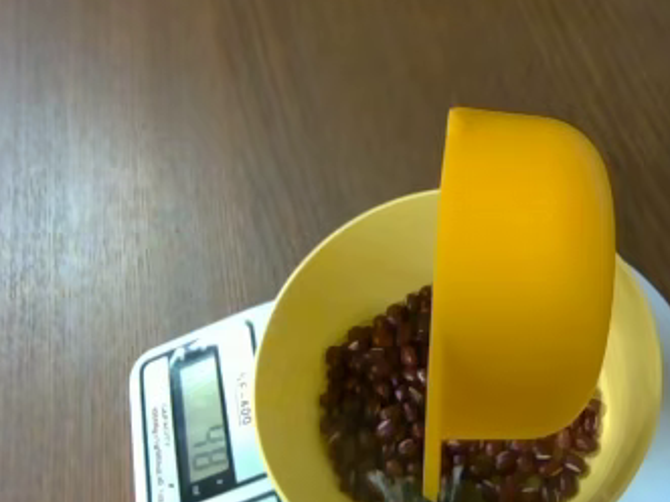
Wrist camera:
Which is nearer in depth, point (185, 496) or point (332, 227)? Point (185, 496).
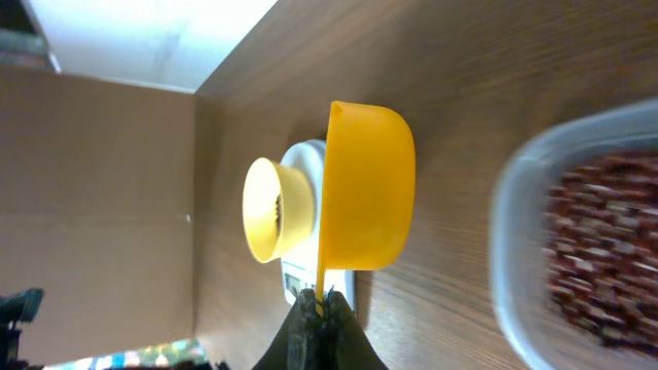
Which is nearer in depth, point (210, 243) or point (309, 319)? Point (309, 319).
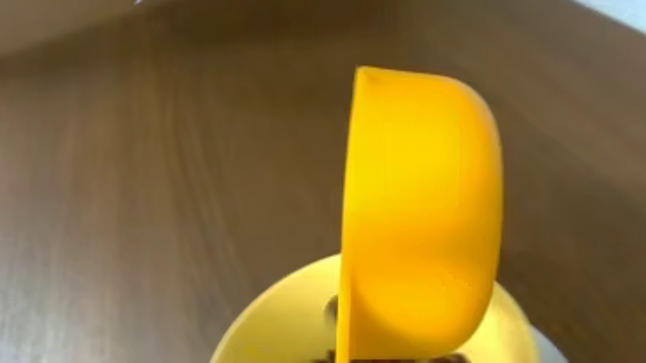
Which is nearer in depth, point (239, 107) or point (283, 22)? Point (239, 107).
